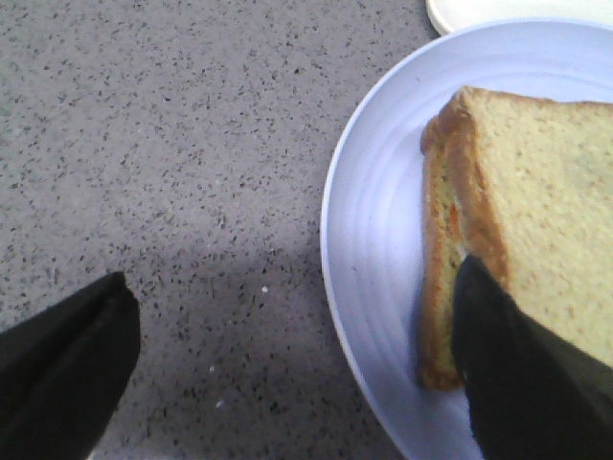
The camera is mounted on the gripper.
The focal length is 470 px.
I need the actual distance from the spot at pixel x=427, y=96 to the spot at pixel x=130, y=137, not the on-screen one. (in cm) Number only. 14.5
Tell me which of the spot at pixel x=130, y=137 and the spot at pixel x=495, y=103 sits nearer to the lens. spot at pixel x=495, y=103
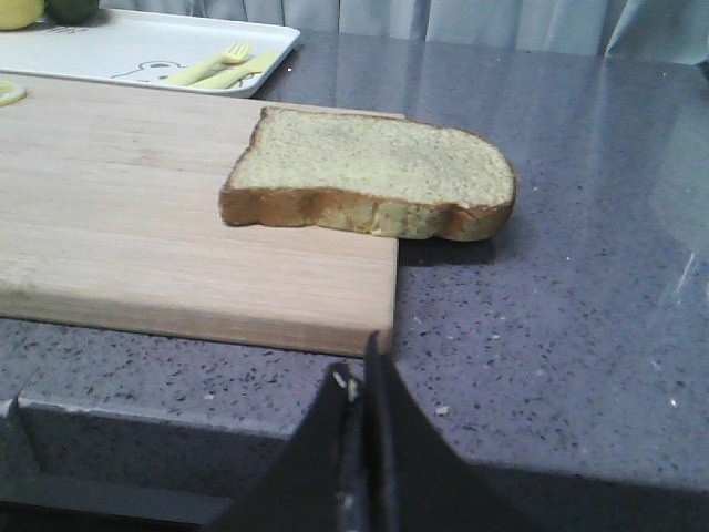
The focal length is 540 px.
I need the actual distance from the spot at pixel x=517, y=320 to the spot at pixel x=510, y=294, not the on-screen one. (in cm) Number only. 1.9
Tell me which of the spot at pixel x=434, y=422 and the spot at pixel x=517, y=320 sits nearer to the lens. spot at pixel x=434, y=422
